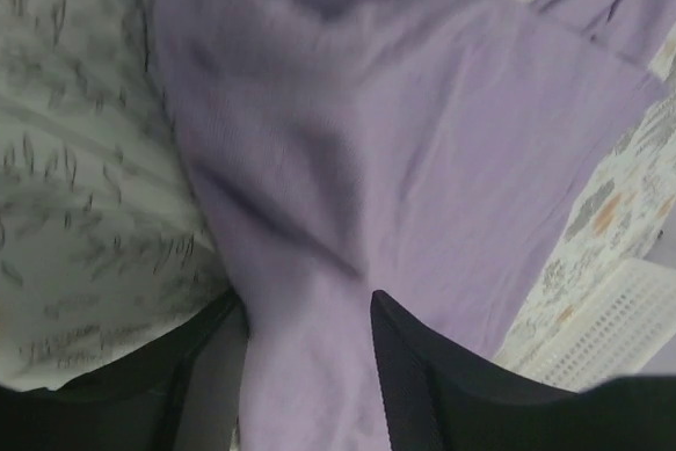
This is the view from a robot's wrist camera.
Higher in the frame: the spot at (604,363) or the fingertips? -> the fingertips
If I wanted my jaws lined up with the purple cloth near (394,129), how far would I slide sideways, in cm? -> 2.8 cm to the right
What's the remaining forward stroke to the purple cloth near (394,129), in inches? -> 1.4 in
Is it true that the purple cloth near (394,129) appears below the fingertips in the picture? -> no
